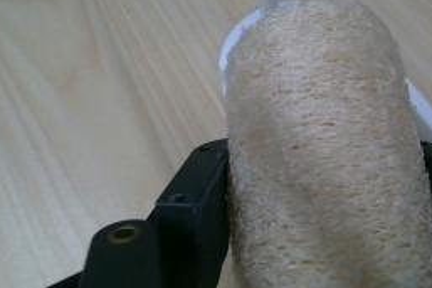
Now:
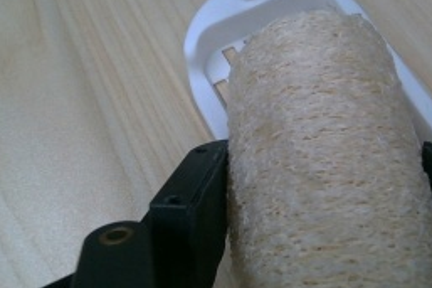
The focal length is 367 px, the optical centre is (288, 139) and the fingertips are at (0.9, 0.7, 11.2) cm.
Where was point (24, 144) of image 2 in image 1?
[87, 147]
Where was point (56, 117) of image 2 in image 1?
[112, 124]
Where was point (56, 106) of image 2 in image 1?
[112, 115]
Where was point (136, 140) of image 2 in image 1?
[180, 141]
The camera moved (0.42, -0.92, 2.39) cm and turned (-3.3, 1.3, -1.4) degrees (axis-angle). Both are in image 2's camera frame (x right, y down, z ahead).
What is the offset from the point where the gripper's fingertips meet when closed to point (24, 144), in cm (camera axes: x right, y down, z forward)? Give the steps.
Same point in image 1: (87, 147)
Lens distortion: small
Corrected for the turn = (87, 147) rotated by (3.3, -1.3, 1.4) degrees = (76, 121)
Shift in x = 76 − 24 = 52 px
Pixels from centre = 76 − 288 = -212 px
Depth = (focal length × move right − pixels from centre × move ahead) / shift = (367 × 0.42 − (-212) × 2.39) / 52 = (154.14 − (-506.68)) / 52 = 660.82 / 52 = 12.7 cm
Right of the camera ≈ -9.3 cm
Down from the camera ≈ 0.2 cm
Offset = (right, down, depth) − fingertips = (-9.3, 0.2, 12.7) − (0.9, 0.7, 11.2) = (-10.2, -0.5, 1.5) cm
Between the fingers? no
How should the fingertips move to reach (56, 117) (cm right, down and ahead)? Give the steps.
Same point in image 1: (112, 124)
Lens distortion: small
Corrected for the turn = (112, 124) rotated by (3.3, -1.3, 1.4) degrees = (102, 98)
Shift in x = 102 − 56 = 46 px
Pixels from centre = 102 − 288 = -186 px
Depth = (focal length × move right − pixels from centre × move ahead) / shift = (367 × 0.42 − (-186) × 2.39) / 46 = (154.14 − (-444.54)) / 46 = 598.68 / 46 = 13.0 cm
Right of the camera = (x − centre x) × depth / focal length = (56 − 288) × 13.0 / 367 = -8.2 cm
Down from the camera = (y − centre y) × depth / focal length = (117 − 139) × 13.0 / 367 = -0.8 cm
Offset = (right, down, depth) − fingertips = (-8.2, -0.8, 13.0) − (0.9, 0.7, 11.2) = (-9.1, -1.5, 1.8) cm
Between the fingers? no
